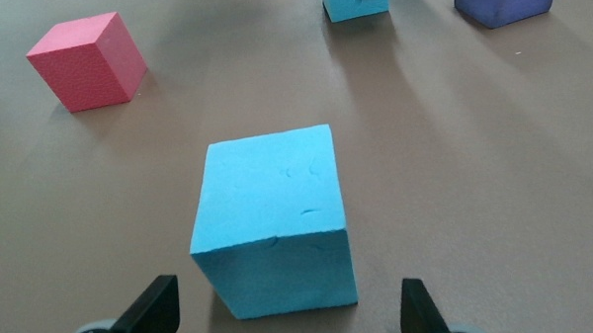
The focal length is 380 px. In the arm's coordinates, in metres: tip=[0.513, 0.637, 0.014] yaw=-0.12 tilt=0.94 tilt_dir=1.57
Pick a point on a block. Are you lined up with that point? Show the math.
Block: pixel (272, 220)
Spot straight below the gripper: (293, 286)
Offset right in the picture ≈ -0.001 m
Offset up in the picture ≈ 0.009 m
Picture right, in the arm's axes = (cos(yaw), sin(yaw)) = (cos(-0.12), sin(-0.12)) = (0.993, -0.120)
Picture up, in the arm's axes = (-sin(yaw), cos(yaw)) = (0.120, 0.993)
Move = offset right * picture right + offset up * picture up = -0.001 * (0.993, -0.120) + 0.009 * (0.120, 0.993) = (0.000, 0.009) m
New position = tip + move = (0.513, 0.637) + (0.000, 0.009) = (0.513, 0.646) m
Distance to move = sqrt(0.000^2 + 0.009^2) = 0.009 m
Lined up (within 0.02 m)? 0.009 < 0.02, so yes
